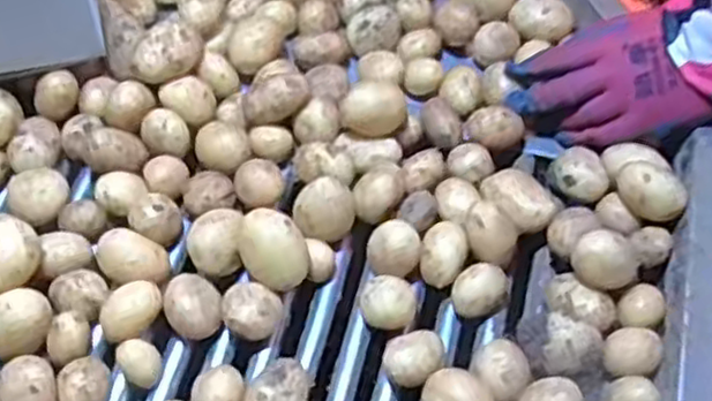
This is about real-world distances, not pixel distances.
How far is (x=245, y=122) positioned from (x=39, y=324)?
224 millimetres

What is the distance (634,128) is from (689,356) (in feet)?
0.60

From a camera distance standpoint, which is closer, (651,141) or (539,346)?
(539,346)

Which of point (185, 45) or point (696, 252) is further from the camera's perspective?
point (185, 45)

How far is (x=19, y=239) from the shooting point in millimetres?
566

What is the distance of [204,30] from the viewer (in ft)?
2.28

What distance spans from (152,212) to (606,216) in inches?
13.32

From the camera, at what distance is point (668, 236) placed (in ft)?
2.02

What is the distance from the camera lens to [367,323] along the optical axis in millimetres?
606

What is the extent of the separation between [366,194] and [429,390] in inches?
6.17

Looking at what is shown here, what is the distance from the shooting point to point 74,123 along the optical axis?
0.66 meters

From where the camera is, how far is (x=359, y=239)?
64.4cm

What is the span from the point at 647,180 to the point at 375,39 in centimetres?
25.2

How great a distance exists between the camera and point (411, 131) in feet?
2.18

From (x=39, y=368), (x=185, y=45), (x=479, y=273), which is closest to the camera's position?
(x=39, y=368)

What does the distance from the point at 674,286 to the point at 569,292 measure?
0.07 metres

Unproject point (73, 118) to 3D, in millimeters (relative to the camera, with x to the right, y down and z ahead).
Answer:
(-228, -66, 667)

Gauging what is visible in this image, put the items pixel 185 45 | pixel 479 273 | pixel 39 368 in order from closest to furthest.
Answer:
pixel 39 368 < pixel 479 273 < pixel 185 45

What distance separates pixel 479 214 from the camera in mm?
607

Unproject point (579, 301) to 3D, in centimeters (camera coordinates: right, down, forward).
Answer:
(15.6, 7.1, 59.0)

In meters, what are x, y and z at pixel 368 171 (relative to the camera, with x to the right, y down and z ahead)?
(0.009, -0.022, 0.635)

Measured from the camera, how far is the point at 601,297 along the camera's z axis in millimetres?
590

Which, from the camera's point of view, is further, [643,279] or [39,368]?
[643,279]
